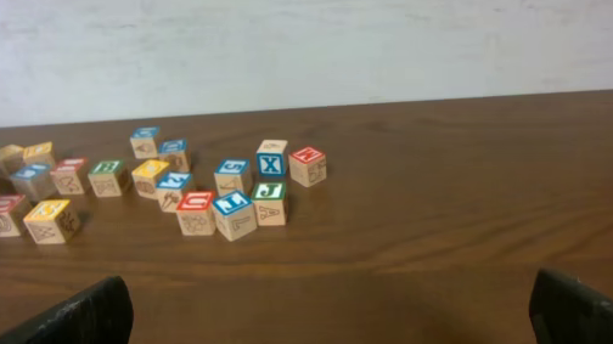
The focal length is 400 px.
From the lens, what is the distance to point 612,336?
6.8cm

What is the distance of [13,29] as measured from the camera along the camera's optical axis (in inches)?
22.10

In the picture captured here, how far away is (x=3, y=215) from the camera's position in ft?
1.266

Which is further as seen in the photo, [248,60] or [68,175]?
[248,60]

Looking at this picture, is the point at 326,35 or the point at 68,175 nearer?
the point at 68,175

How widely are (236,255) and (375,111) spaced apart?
0.330 m

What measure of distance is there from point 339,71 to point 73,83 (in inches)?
15.75

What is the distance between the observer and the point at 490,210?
1.216 ft

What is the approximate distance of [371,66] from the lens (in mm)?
584

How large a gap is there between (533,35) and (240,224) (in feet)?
1.651

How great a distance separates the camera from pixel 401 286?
305mm

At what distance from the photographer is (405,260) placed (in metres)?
0.328

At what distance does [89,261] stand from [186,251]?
0.290ft

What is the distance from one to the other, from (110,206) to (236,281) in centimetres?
19.8

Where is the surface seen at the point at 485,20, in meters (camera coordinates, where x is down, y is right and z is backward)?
(-0.217, 0.257, -0.547)

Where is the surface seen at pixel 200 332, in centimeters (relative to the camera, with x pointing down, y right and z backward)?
(11.6, -7.7, -28.9)

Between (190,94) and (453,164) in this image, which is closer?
(453,164)

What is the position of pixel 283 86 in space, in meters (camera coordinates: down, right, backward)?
(-0.130, -0.034, -0.604)

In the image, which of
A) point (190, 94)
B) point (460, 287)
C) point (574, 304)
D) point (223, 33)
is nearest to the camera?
point (574, 304)

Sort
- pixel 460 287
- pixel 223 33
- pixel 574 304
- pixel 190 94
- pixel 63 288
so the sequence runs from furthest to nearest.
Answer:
1. pixel 190 94
2. pixel 223 33
3. pixel 63 288
4. pixel 460 287
5. pixel 574 304

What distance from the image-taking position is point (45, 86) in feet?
1.987

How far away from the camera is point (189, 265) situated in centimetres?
34.8

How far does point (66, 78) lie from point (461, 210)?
582 millimetres
